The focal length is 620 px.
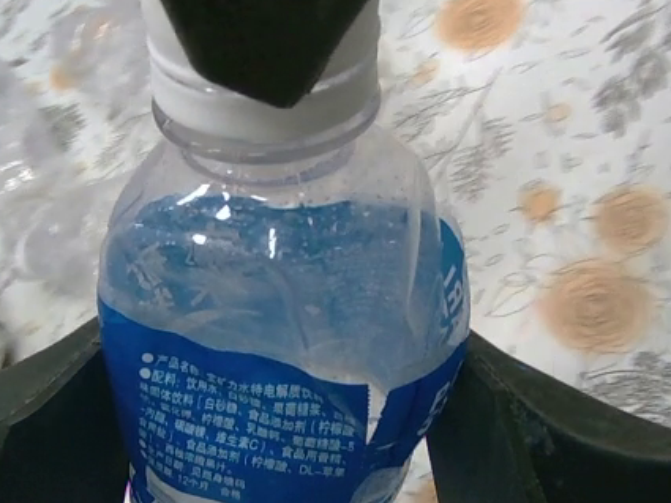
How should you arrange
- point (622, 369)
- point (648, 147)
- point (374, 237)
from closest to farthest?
point (374, 237), point (622, 369), point (648, 147)

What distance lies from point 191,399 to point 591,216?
0.771 feet

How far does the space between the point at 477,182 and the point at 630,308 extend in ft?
0.296

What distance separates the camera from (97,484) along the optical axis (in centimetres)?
10.7

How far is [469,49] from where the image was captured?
340 millimetres

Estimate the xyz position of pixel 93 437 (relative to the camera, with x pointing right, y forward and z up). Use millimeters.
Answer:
(-42, 105, -33)

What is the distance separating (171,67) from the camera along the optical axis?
0.074 metres

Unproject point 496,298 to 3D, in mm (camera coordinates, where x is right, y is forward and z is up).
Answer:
(72, 286, -21)

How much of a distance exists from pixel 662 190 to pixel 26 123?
17.08 inches

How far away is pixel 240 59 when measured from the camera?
0.214ft

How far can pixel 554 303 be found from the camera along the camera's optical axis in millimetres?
277

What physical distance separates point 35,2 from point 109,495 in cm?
54.3

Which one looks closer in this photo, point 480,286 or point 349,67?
point 349,67

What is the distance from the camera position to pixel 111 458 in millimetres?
115

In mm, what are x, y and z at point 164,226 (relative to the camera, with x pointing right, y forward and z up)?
(-25, 91, 4)

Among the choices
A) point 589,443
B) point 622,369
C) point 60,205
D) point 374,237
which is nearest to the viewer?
point 589,443

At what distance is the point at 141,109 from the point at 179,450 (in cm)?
36.4

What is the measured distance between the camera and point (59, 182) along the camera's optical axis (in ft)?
1.396

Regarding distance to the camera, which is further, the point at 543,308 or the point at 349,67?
the point at 543,308

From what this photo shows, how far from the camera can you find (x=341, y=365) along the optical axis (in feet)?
0.300

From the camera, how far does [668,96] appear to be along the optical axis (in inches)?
11.43

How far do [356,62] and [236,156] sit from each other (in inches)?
0.79

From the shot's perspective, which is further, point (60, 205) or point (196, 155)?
point (60, 205)
